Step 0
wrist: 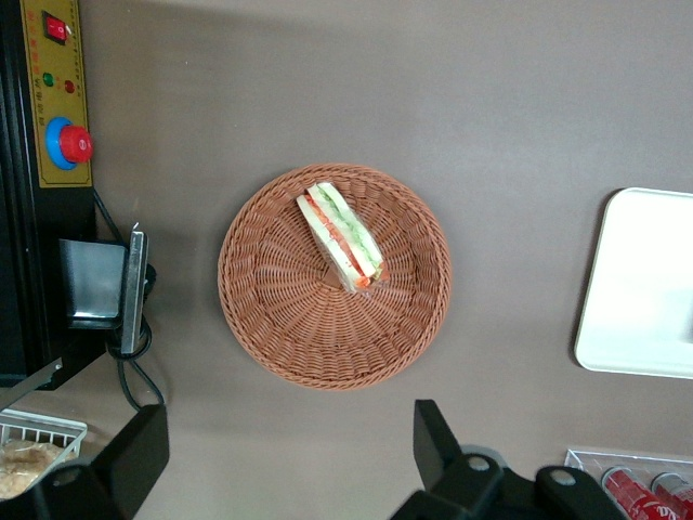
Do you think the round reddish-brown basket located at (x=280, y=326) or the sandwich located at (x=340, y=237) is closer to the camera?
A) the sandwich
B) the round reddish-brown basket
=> A) the sandwich
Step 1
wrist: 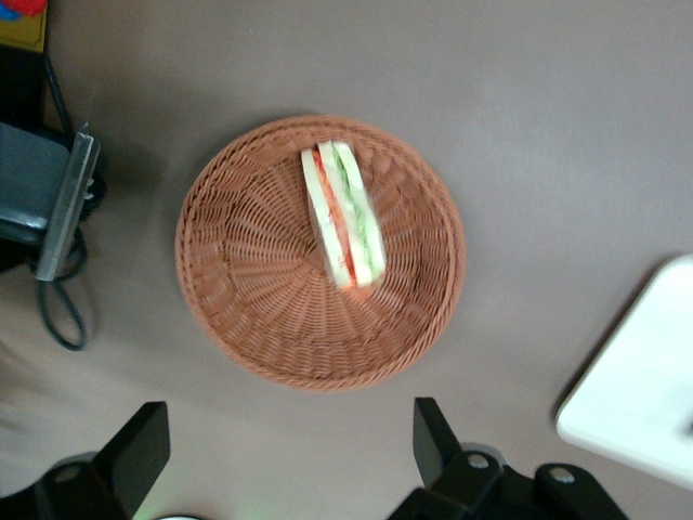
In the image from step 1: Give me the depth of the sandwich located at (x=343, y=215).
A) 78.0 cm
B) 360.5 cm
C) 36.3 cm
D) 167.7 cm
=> C) 36.3 cm
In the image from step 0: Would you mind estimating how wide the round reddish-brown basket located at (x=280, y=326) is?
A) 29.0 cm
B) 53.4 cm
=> A) 29.0 cm
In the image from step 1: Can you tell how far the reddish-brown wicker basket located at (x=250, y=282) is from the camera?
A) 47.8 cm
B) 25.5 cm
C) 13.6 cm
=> A) 47.8 cm
